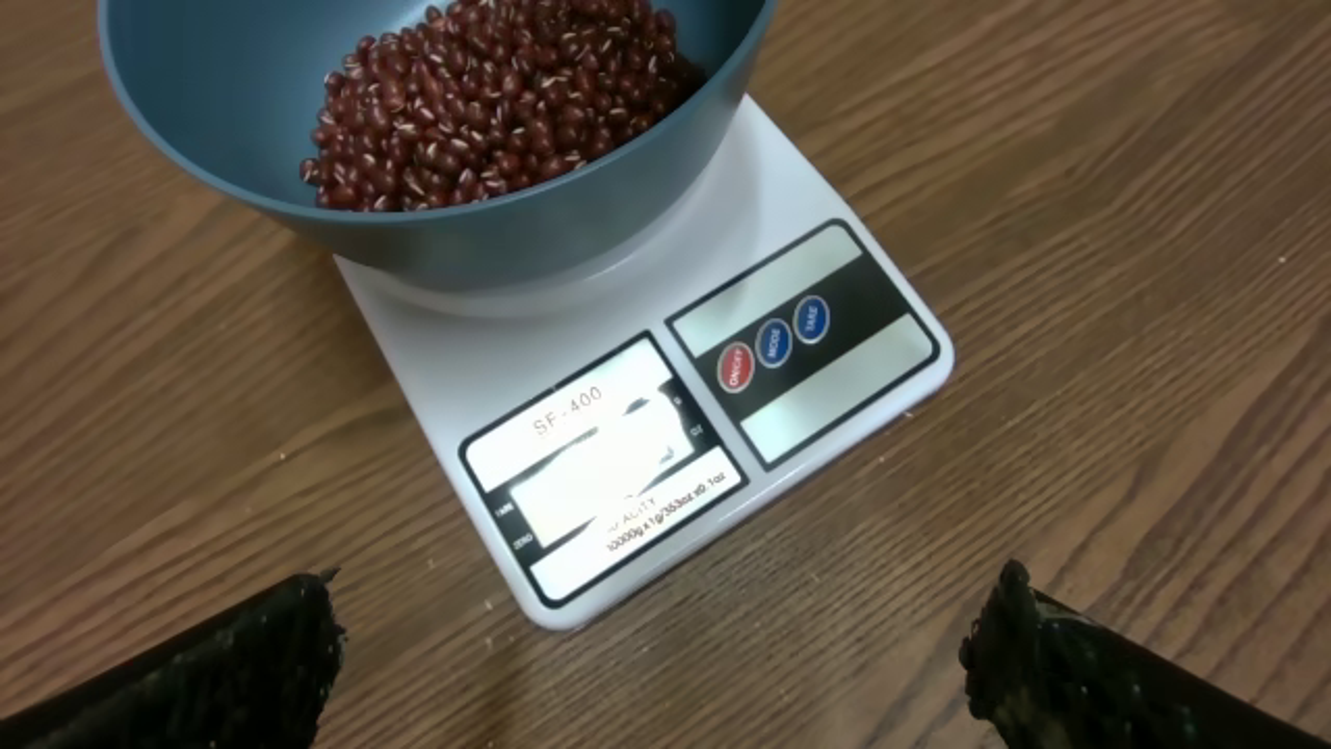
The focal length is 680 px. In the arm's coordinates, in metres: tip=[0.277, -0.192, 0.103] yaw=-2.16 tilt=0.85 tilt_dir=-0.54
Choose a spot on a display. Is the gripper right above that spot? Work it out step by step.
Display: pixel (604, 465)
Spot straight below the gripper: (685, 638)
Gap right in the image ≈ -0.023 m
Gap up in the image ≈ 0.047 m
Image right, in the arm's axes = (cos(yaw), sin(yaw)) = (cos(-2.16), sin(-2.16)) = (-0.556, -0.831)
Image up, in the arm's axes = (-sin(yaw), cos(yaw)) = (0.831, -0.556)
Move = gap right × image right + gap up × image up = -0.023 × (-0.556, -0.831) + 0.047 × (0.831, -0.556) = (0.052, -0.007) m
New position = tip + move = (0.277, -0.192) + (0.052, -0.007) = (0.329, -0.199) m
Length of the move = √(0.052² + (-0.007)²) = 0.052 m
Lined up (within 0.02 m)? 0.052 ≥ 0.02, so no
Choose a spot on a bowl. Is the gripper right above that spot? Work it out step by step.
Bowl: pixel (219, 63)
Spot straight below the gripper: (685, 638)
Gap right in the image ≈ -0.128 m
Gap up in the image ≈ 0.147 m
Image right, in the arm's axes = (cos(yaw), sin(yaw)) = (cos(-2.16), sin(-2.16)) = (-0.556, -0.831)
Image up, in the arm's axes = (-sin(yaw), cos(yaw)) = (0.831, -0.556)
Move = gap right × image right + gap up × image up = -0.128 × (-0.556, -0.831) + 0.147 × (0.831, -0.556) = (0.193, 0.025) m
New position = tip + move = (0.277, -0.192) + (0.193, 0.025) = (0.470, -0.167) m
Length of the move = √(0.193² + 0.025²) = 0.195 m
Lined up (within 0.02 m)? 0.195 ≥ 0.02, so no
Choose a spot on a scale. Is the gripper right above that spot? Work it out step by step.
Scale: pixel (635, 392)
Spot straight below the gripper: (685, 638)
Gap right in the image ≈ -0.015 m
Gap up in the image ≈ 0.069 m
Image right, in the arm's axes = (cos(yaw), sin(yaw)) = (cos(-2.16), sin(-2.16)) = (-0.556, -0.831)
Image up, in the arm's axes = (-sin(yaw), cos(yaw)) = (0.831, -0.556)
Move = gap right × image right + gap up × image up = -0.015 × (-0.556, -0.831) + 0.069 × (0.831, -0.556) = (0.066, -0.026) m
New position = tip + move = (0.277, -0.192) + (0.066, -0.026) = (0.343, -0.218) m
Length of the move = √(0.066² + (-0.026)²) = 0.071 m
Lined up (within 0.02 m)? 0.071 ≥ 0.02, so no
